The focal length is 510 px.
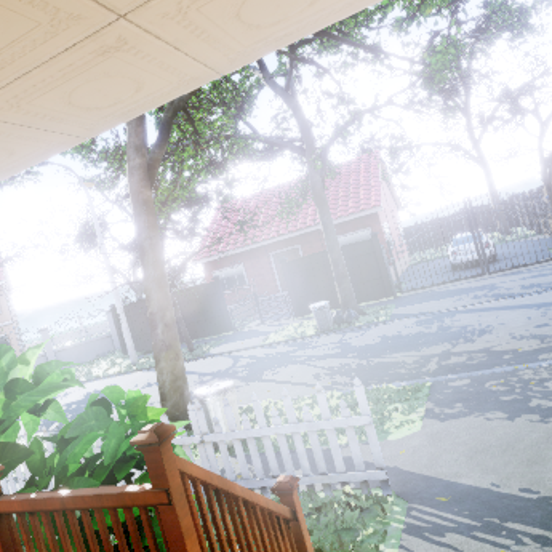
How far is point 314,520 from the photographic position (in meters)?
4.90

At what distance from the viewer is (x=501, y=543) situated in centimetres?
414

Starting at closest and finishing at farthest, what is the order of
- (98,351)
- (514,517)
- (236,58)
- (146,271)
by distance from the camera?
(236,58) < (514,517) < (146,271) < (98,351)

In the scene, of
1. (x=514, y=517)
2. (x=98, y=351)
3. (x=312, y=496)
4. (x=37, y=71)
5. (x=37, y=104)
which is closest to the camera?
(x=37, y=71)

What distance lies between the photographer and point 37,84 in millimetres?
2285

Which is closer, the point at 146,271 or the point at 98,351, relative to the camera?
the point at 146,271

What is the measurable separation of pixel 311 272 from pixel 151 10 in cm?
1945

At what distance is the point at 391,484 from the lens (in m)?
5.58

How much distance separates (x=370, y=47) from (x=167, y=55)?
10.3 m

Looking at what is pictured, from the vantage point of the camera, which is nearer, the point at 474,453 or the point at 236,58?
the point at 236,58

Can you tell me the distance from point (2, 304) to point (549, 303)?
34.1m

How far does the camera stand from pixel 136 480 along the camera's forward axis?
424 centimetres

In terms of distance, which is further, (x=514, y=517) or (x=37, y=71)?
(x=514, y=517)

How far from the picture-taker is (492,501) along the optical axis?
4814mm

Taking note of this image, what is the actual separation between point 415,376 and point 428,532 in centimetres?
549

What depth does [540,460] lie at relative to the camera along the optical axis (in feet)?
17.8

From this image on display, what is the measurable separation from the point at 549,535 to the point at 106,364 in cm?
2231

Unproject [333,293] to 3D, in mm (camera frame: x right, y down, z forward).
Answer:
(2169, 737, 21182)

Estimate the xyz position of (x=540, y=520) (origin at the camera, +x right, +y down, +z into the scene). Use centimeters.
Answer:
(205, 195, 436)

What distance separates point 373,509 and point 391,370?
567 centimetres

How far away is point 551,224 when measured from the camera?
87.5 feet

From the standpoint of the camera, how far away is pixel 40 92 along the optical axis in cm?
237

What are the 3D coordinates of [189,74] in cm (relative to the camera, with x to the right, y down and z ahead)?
(-48, -109, 275)
